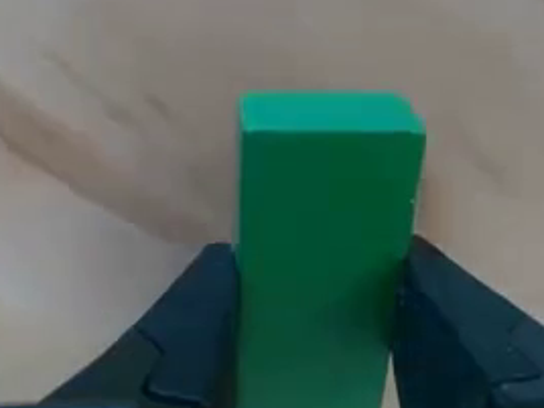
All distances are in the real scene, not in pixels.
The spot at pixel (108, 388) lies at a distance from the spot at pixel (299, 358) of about 4.5 centimeters.
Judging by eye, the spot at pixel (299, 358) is 10.2 centimeters from the camera.
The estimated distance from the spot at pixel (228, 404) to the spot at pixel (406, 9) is 6.7 centimeters.
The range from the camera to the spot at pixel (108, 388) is 6.2 centimeters.
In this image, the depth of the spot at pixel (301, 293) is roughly 9.6 centimeters.
